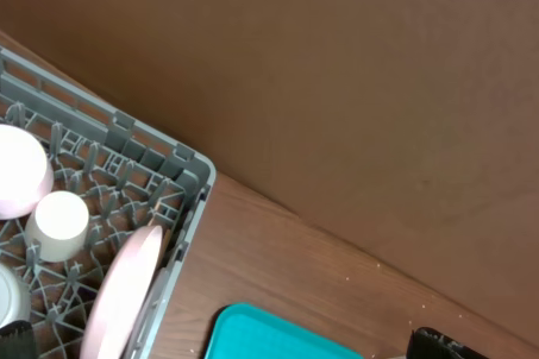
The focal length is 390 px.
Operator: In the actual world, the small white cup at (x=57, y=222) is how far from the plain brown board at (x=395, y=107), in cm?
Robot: 40.7cm or so.
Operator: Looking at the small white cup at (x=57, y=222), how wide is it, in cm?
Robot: 6.8cm wide.
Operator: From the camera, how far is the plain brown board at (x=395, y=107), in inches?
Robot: Looks like 17.6in.
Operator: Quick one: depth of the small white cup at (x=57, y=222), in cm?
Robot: Roughly 42.9cm.
